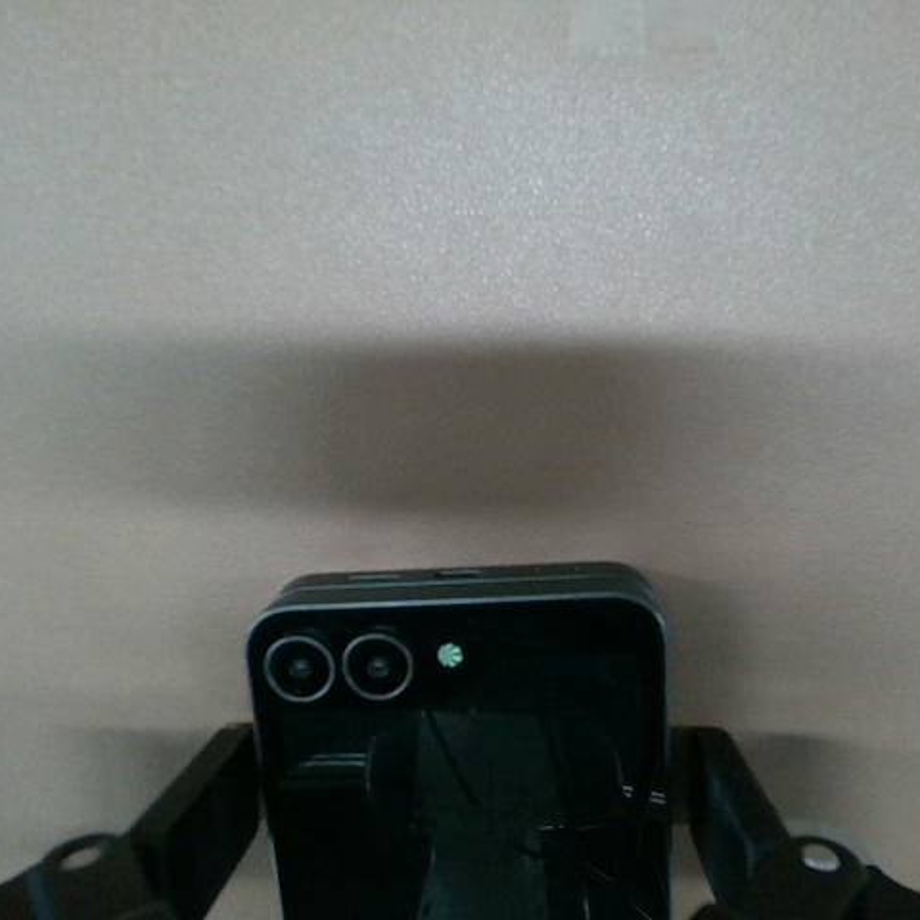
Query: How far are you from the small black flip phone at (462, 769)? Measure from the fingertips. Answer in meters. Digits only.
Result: 0.036
